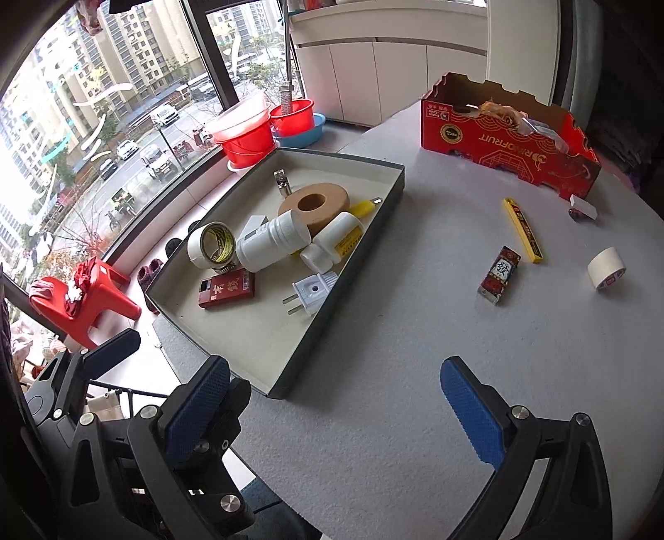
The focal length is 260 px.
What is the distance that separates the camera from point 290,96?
47.48 inches

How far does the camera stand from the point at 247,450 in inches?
7.22

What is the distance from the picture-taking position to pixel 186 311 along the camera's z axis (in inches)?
10.40

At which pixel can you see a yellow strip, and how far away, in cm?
(523, 229), 23.9 cm

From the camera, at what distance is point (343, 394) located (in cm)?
20.0

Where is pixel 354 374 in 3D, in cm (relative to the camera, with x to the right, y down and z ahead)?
(1.6, 7.7, 20.7)

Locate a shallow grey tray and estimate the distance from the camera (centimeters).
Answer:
(362,247), 24.2 centimeters

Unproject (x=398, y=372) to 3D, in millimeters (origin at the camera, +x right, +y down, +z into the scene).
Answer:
(53, 74, 201)

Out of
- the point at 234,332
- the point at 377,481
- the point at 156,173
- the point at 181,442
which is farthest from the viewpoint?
the point at 156,173

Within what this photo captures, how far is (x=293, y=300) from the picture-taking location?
9.75 inches

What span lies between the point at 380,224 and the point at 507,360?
188mm

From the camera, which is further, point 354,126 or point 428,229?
point 354,126

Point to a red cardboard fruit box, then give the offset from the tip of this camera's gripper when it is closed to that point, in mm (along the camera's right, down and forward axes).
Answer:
(506,141), offset (242, -238, 131)

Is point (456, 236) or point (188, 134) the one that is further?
point (188, 134)

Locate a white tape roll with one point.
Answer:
[606, 268]

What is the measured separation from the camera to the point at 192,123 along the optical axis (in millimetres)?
1145

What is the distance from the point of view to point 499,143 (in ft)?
0.888

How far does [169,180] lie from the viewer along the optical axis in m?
1.235

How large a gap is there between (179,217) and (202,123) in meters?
0.600

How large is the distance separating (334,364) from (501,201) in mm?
293

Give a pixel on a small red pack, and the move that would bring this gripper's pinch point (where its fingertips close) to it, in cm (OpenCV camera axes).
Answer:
(498, 274), offset (16.1, -4.6, 8.7)

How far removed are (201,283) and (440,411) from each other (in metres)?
0.276
